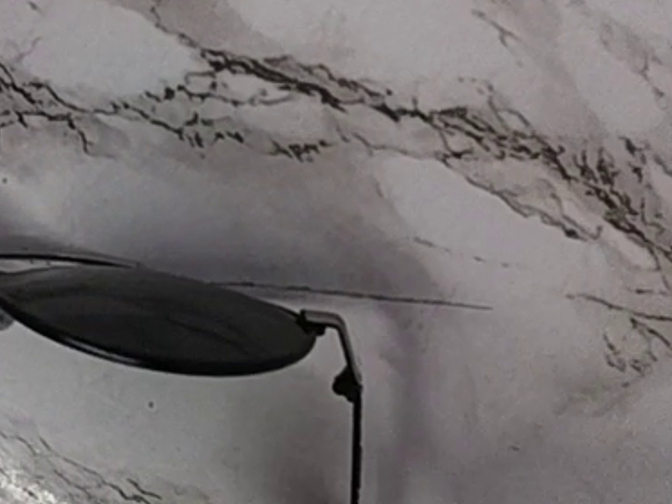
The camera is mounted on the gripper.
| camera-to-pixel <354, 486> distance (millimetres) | 125 |
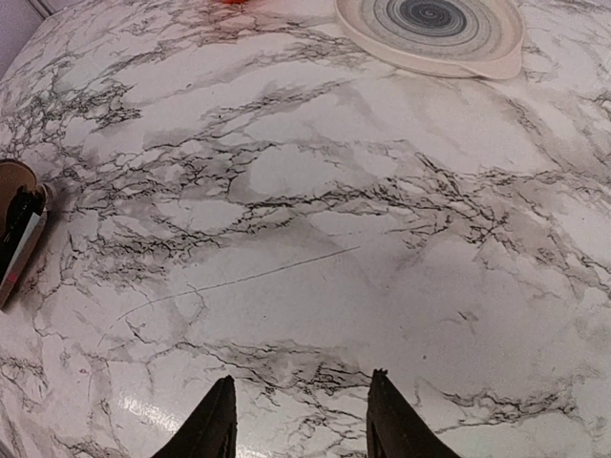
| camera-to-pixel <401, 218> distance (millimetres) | 207 |
